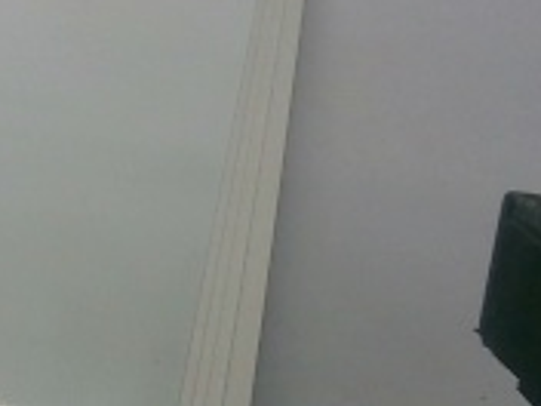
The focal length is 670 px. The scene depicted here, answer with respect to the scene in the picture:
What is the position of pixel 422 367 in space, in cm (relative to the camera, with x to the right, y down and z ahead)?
(3.8, 4.2, 17.7)

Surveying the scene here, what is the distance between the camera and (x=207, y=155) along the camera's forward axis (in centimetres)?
20.8

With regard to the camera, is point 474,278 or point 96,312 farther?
point 474,278

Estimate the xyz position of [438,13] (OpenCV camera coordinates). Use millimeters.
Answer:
(61, -70, 263)

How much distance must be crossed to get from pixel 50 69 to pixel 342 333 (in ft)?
0.436

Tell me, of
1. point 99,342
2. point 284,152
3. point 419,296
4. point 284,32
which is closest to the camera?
point 99,342

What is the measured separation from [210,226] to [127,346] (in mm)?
43

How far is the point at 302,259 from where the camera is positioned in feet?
0.636

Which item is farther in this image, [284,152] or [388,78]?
[388,78]

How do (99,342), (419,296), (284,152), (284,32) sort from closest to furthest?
(99,342)
(419,296)
(284,152)
(284,32)

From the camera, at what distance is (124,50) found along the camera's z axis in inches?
9.19

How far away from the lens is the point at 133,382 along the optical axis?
0.162m

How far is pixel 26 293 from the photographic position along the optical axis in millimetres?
174

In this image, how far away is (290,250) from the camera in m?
0.196

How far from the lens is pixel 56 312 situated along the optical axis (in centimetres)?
17.1

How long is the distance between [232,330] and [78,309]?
0.136ft

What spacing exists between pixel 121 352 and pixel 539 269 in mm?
107

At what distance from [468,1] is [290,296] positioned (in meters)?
0.147

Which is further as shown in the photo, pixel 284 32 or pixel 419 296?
pixel 284 32

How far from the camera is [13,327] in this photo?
0.167m

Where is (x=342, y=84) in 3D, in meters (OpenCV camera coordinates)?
(0.024, -0.040, 0.238)

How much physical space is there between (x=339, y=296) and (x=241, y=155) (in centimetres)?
5.2

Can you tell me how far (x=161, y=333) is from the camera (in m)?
0.171
